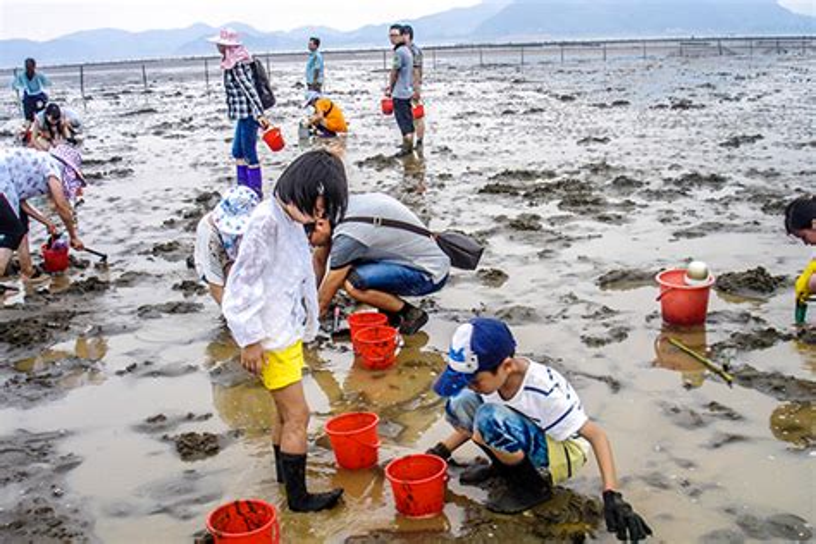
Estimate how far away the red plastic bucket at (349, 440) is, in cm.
416.4
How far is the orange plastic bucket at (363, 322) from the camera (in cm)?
572.3
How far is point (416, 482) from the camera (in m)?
3.709
